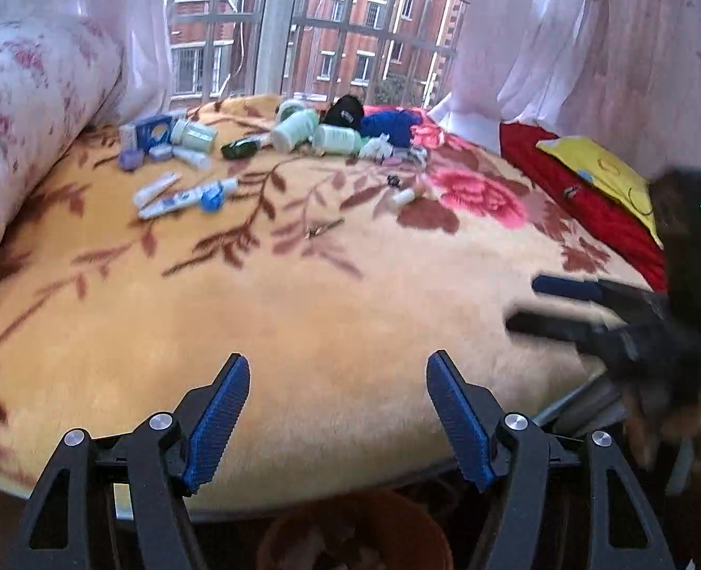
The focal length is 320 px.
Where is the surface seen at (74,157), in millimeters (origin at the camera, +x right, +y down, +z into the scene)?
(-420, -193, 327)

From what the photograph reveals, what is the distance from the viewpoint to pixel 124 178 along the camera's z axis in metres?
0.323

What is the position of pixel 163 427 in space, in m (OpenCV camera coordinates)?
(-0.048, 0.038, 0.068)

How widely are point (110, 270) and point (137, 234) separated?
61 mm

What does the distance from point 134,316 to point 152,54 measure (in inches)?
23.24

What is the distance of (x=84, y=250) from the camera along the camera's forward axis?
233 millimetres

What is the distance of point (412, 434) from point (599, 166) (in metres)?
0.698

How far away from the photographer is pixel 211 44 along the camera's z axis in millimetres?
555

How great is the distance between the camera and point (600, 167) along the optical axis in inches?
20.03

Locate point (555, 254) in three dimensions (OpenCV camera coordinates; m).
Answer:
(0.296, -0.043, 0.397)

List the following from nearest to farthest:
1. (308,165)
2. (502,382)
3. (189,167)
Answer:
(502,382) → (189,167) → (308,165)

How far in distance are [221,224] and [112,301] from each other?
144 mm

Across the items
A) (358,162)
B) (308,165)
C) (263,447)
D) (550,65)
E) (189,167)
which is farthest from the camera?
(550,65)

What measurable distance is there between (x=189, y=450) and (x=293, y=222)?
29.4cm

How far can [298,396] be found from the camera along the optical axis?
0.174 meters

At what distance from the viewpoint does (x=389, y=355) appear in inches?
8.10

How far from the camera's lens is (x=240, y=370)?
0.110 meters

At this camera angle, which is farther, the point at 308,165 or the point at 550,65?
the point at 550,65

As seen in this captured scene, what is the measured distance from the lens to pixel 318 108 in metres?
0.583

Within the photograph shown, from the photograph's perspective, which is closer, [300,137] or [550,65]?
[300,137]

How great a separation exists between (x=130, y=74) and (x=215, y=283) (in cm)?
58.5

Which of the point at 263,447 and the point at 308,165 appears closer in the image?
the point at 263,447

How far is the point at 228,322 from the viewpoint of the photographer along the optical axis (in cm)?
20.5
